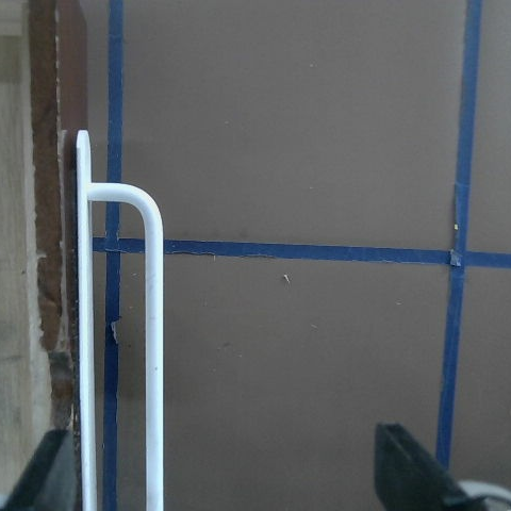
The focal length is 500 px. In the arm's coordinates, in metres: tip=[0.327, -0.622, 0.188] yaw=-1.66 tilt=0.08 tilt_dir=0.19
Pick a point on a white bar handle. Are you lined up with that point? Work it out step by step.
White bar handle: at (91, 192)
Spot straight below the gripper: (209, 331)
Gap right in the picture ≈ -0.048 m
Gap up in the picture ≈ 0.083 m
Picture right, in the arm's axes = (cos(yaw), sin(yaw)) = (cos(-1.66), sin(-1.66)) = (-0.089, -0.996)
Picture up, in the arm's axes = (-sin(yaw), cos(yaw)) = (0.996, -0.089)
Move = gap right × picture right + gap up × picture up = -0.048 × (-0.089, -0.996) + 0.083 × (0.996, -0.089) = (0.087, 0.040) m
New position = tip + move = (0.327, -0.622) + (0.087, 0.040) = (0.414, -0.582) m
Distance to move = √(0.087² + 0.040²) = 0.096 m
Lined up (within 0.02 m)? 0.096 ≥ 0.02, so no
